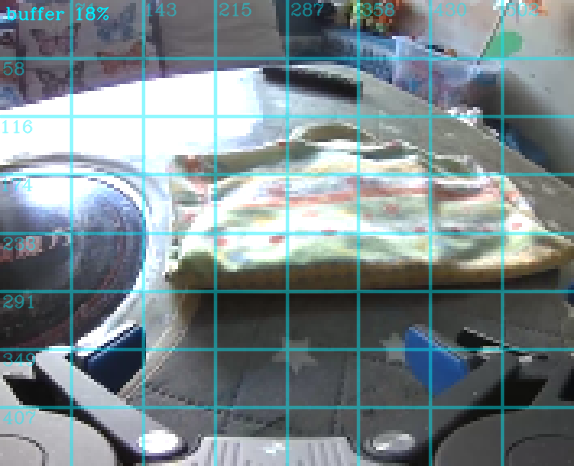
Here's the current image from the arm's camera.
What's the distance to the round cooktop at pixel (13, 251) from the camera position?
24.3 centimetres.
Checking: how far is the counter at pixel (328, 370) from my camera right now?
20.6 centimetres.
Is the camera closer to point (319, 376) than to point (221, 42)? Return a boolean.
True
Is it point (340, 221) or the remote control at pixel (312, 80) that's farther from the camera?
The remote control at pixel (312, 80).
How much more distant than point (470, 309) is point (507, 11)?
89.2 centimetres.
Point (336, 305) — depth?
24.4 centimetres.
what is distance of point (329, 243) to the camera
25.2 centimetres.
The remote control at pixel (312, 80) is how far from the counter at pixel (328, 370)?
49.5 centimetres.
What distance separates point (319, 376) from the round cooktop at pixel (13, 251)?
22.8 centimetres.
